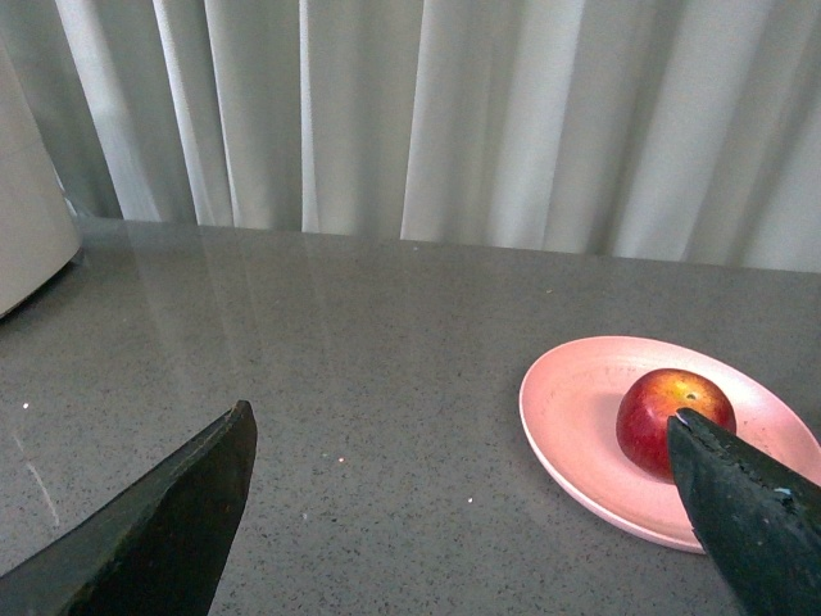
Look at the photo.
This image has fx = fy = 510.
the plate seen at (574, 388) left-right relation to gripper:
right
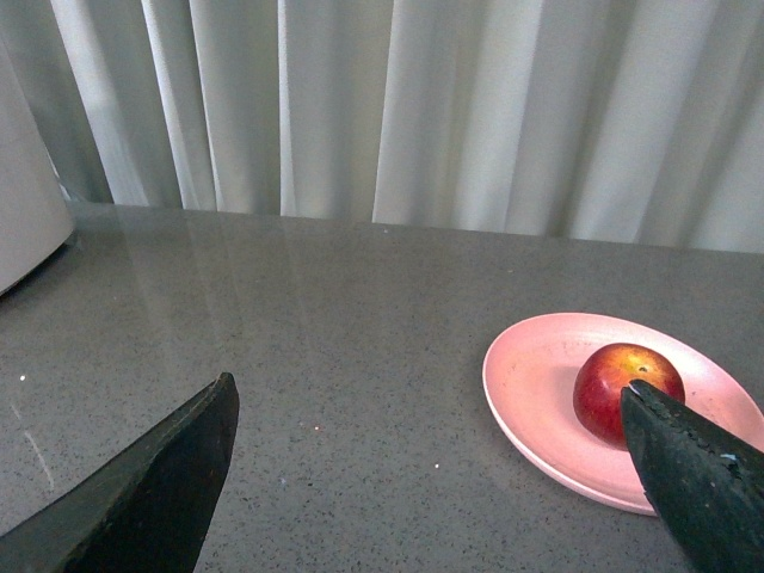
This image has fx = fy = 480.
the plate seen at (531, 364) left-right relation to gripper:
right
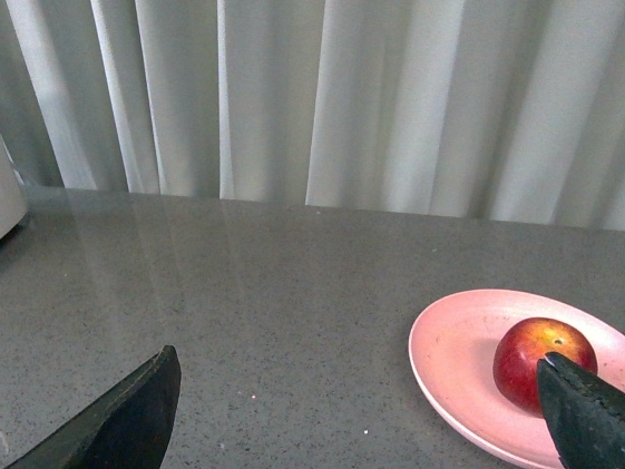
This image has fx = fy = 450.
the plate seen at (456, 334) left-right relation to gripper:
right
